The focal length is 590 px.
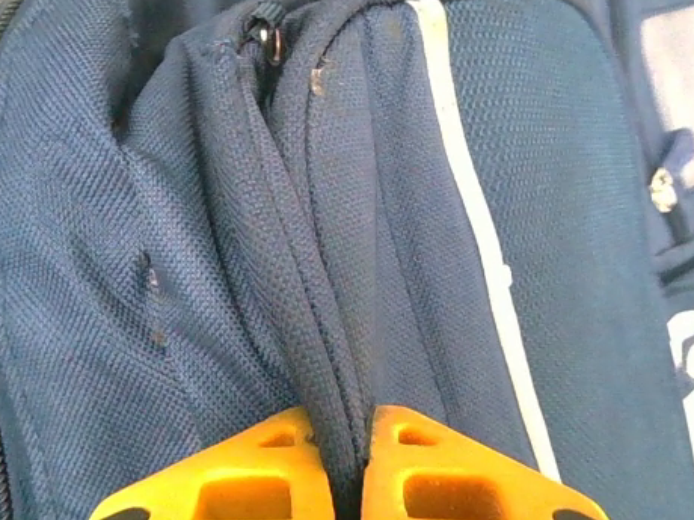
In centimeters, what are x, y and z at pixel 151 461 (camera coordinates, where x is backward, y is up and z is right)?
(-9.7, -3.3, -3.2)

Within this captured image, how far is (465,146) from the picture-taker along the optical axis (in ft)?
0.381

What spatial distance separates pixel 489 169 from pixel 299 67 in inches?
1.88

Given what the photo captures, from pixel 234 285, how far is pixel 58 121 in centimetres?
4.1

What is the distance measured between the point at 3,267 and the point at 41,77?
3.3cm

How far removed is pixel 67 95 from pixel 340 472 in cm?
7.5

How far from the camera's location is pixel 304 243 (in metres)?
0.082

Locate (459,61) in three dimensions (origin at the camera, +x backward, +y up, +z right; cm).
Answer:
(-11.5, 4.0, 2.2)

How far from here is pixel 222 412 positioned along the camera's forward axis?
0.094 metres

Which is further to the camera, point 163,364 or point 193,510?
point 163,364

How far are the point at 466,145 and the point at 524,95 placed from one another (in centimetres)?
2.1

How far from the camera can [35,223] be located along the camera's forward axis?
95mm

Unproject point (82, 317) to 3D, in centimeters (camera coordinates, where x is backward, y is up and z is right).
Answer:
(-9.5, -0.9, -4.2)

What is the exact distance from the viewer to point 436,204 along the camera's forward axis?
0.372ft

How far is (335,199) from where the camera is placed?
92mm

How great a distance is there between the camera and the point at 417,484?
73 mm

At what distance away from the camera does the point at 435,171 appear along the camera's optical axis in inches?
4.45

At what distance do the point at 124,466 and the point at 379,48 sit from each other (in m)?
0.084

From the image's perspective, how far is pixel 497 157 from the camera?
0.121 metres

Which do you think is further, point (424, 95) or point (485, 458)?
point (424, 95)
